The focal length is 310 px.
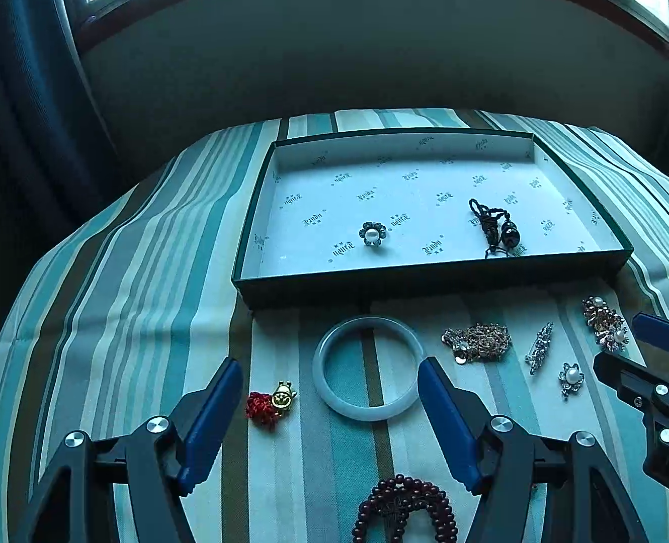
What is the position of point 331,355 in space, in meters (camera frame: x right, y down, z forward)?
(-0.002, 0.053, 0.192)

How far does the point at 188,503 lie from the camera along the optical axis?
0.131 m

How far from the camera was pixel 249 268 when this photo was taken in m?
0.226

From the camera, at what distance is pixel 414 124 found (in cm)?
41.4

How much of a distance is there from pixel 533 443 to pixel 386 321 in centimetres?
13.6

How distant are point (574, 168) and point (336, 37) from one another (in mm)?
579

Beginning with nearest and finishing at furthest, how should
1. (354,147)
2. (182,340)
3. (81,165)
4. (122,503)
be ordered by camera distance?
(122,503)
(182,340)
(354,147)
(81,165)

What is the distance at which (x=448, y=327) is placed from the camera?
0.638 ft

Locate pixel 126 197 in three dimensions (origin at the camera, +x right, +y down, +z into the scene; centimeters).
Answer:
(-36.1, -13.3, 44.0)

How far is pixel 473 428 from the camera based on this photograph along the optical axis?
0.072 meters

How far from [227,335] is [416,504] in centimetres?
16.5

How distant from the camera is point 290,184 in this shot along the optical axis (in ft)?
1.076

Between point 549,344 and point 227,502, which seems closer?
point 227,502

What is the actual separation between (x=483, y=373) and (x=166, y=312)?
24.1 centimetres

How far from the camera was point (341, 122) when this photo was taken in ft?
1.522

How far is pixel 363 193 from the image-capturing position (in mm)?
302

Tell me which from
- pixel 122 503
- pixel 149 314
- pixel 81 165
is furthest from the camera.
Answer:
pixel 81 165

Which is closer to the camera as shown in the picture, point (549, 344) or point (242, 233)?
point (549, 344)

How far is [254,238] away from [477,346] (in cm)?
18.7

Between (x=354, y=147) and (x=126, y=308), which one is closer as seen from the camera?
(x=126, y=308)

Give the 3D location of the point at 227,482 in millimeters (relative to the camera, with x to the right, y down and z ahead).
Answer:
(-62, 122, 141)

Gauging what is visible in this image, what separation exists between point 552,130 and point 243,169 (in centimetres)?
56.4

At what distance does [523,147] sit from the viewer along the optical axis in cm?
32.3
